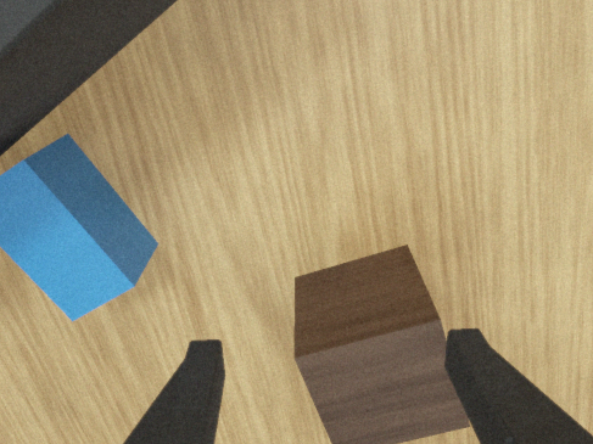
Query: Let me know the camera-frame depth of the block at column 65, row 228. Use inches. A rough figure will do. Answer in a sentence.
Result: The block at column 65, row 228 sits 6 in from the camera.
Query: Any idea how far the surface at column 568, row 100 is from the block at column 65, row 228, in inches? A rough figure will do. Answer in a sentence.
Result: Measured in 3D, the distance from the surface at column 568, row 100 to the block at column 65, row 228 is 7 in.
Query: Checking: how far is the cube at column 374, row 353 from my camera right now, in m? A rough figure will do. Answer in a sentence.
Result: The camera sees the cube at column 374, row 353 at a depth of 0.15 m.
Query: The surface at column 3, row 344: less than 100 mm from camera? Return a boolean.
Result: false
